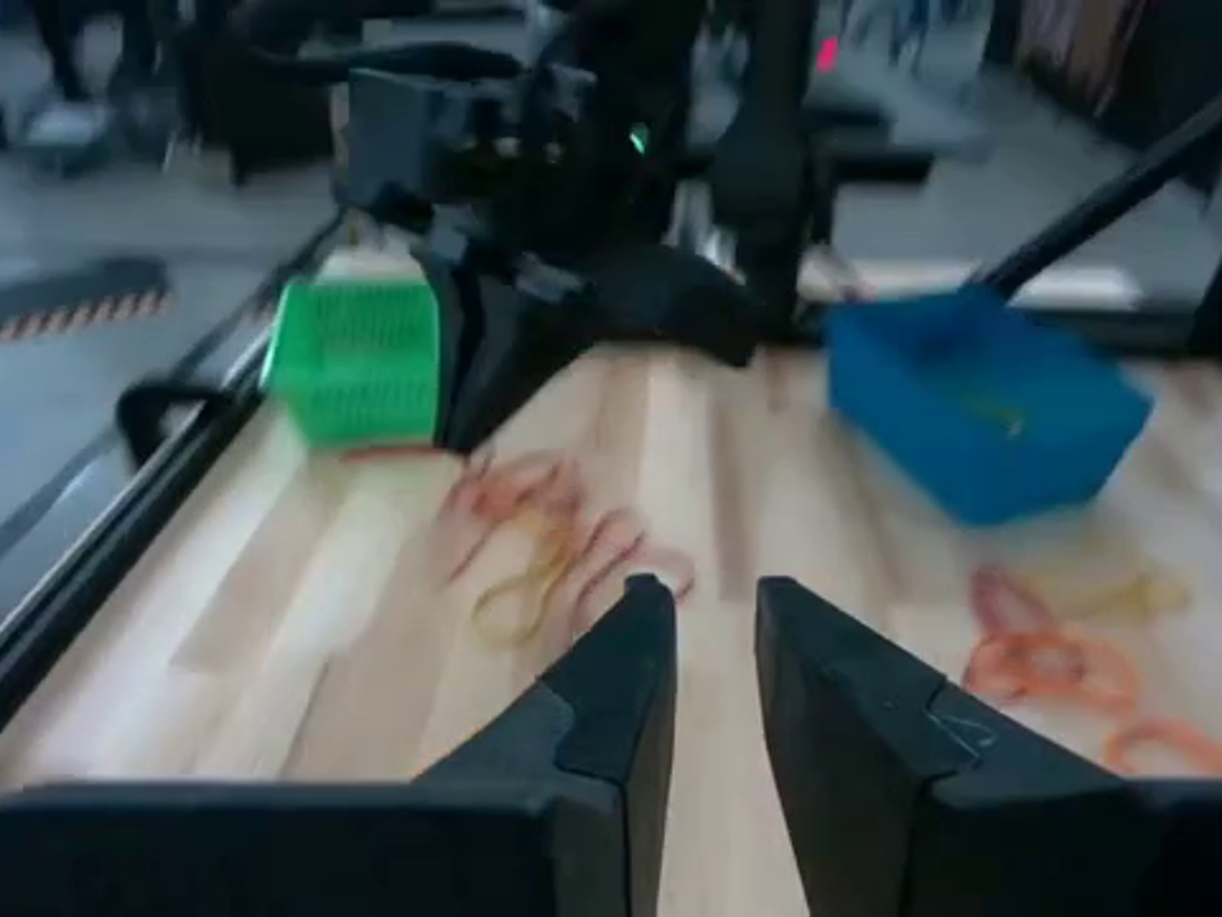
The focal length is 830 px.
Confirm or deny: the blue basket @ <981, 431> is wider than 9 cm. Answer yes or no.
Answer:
Yes
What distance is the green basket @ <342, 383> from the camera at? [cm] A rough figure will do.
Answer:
51 cm
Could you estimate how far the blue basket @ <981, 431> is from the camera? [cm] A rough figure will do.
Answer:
44 cm
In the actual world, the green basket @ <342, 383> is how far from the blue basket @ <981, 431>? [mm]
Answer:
373 mm
